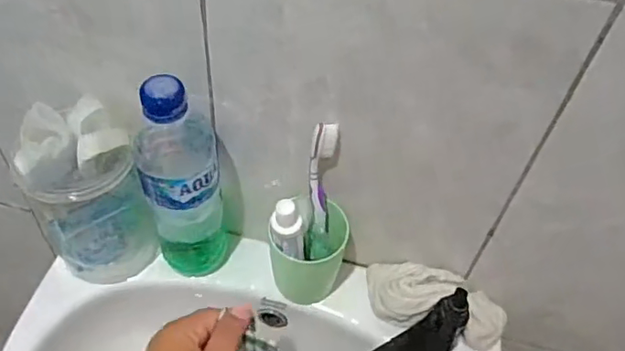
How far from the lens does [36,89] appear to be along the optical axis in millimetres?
476

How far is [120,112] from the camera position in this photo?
46.0 centimetres

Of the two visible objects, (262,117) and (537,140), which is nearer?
(537,140)

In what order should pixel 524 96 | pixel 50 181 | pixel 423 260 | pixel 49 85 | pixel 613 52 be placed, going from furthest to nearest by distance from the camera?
pixel 423 260 → pixel 49 85 → pixel 50 181 → pixel 524 96 → pixel 613 52

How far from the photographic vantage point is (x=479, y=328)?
1.636 feet

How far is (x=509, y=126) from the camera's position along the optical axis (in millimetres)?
387

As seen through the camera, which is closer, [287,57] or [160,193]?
[287,57]

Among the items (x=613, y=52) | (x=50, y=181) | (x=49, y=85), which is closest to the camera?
(x=613, y=52)

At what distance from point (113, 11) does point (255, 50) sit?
0.113m

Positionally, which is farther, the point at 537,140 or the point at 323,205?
the point at 323,205

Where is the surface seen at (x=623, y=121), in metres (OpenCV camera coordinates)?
(0.202, -0.035, 0.367)

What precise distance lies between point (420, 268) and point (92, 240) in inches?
12.11

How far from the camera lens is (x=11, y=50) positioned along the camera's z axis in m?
0.451

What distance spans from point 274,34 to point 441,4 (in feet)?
0.371

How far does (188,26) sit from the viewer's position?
396 mm

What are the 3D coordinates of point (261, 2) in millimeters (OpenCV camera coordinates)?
(-34, -113, 362)

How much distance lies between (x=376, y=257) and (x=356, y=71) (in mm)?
225

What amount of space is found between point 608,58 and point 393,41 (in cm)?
12.8

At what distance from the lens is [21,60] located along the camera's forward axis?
456 mm

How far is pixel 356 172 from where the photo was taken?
1.528ft

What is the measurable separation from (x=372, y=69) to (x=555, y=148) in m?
0.140

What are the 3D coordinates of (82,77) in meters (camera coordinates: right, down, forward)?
(-0.189, -0.081, 0.451)

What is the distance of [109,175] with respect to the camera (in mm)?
448
